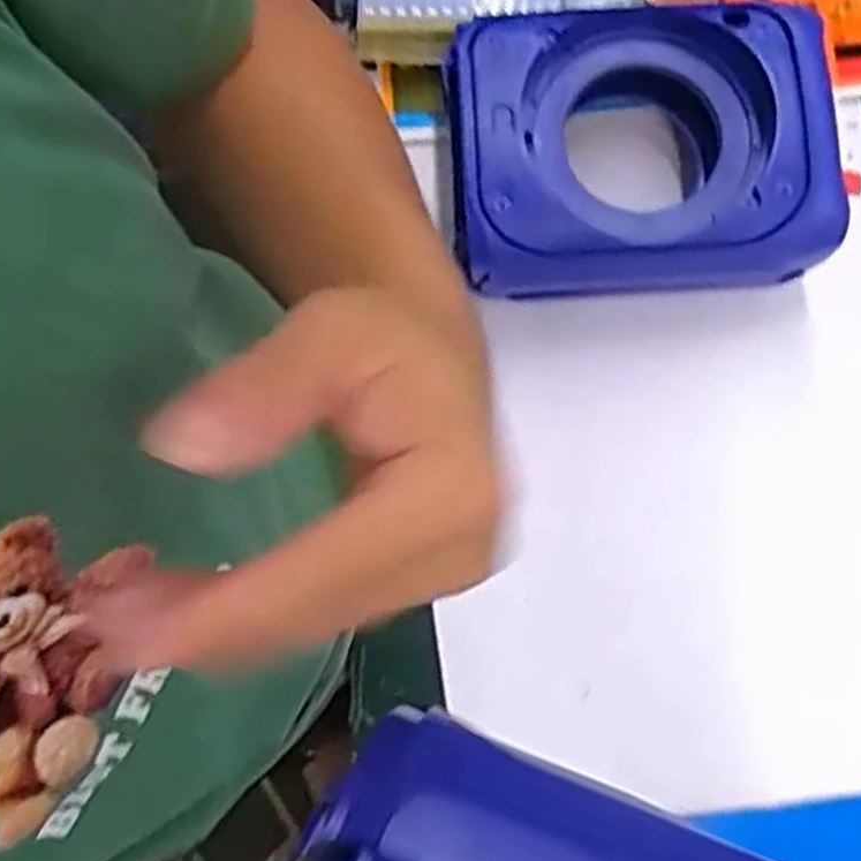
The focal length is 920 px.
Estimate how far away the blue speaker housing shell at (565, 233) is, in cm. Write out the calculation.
Edge pixels: (450, 149), (840, 149)
True size ≈ 23.6 cm
Size in the image = 840 - 450 = 390 px
Depth = focal length · true size / size in the image = 920 · 23.6 / 390 = 55.7 cm
